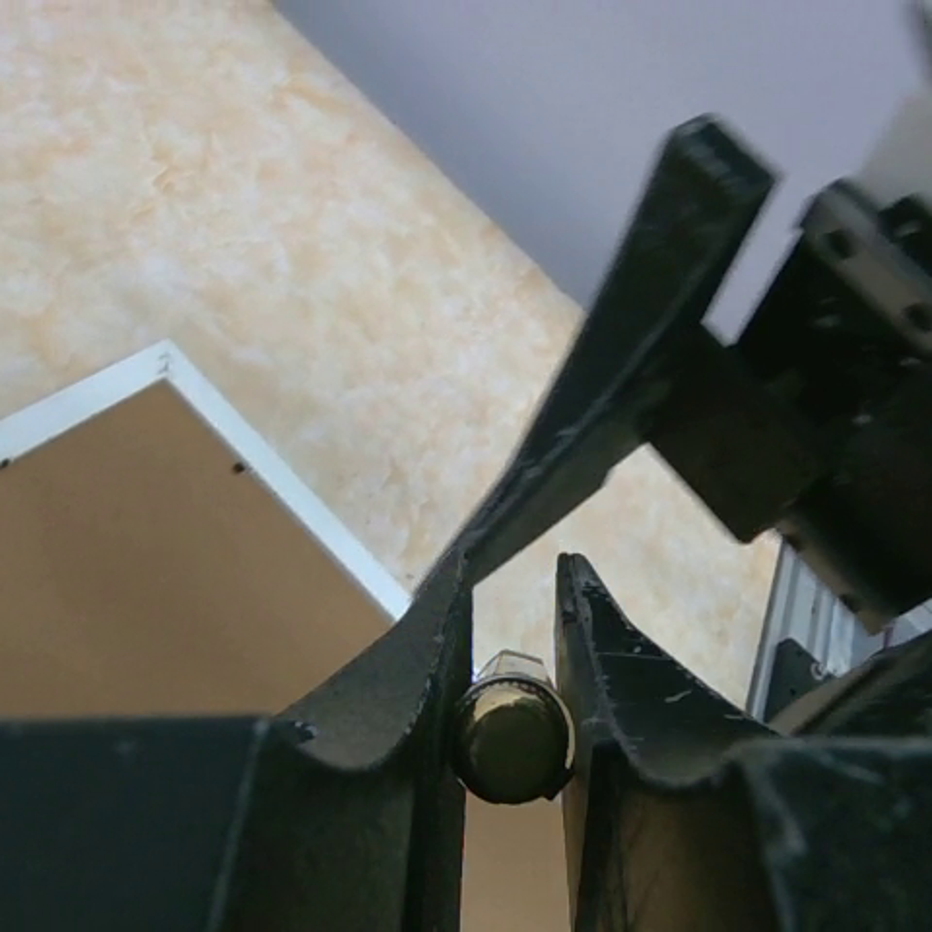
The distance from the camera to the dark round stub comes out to 3.9 in.
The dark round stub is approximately 0.5 in in width.
